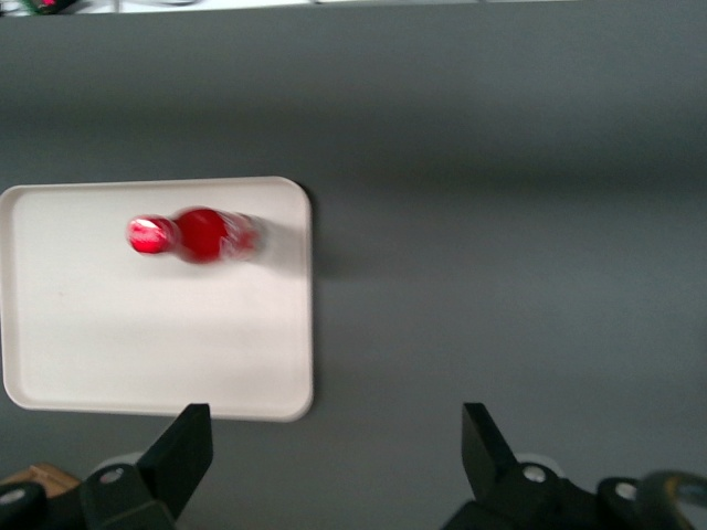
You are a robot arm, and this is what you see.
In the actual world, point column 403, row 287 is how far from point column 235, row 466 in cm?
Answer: about 28.3 centimetres
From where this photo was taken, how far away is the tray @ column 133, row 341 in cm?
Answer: about 49.1 centimetres
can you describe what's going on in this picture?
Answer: a pale tray with a small red bottle-like item on it sits on the left of a grey surface. two black gripper fingers poke in from the bottom, and the right side of the surface is mostly bare.
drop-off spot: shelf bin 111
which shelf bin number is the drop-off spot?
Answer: the drop-off spot is shelf bin 111.
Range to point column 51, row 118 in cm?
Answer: about 48.5 centimetres
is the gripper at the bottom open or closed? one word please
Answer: open
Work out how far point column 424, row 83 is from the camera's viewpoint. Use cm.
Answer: about 44.5 centimetres
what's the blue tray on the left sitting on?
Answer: the tray is actually white, and it's sitting on a plain grey surface.
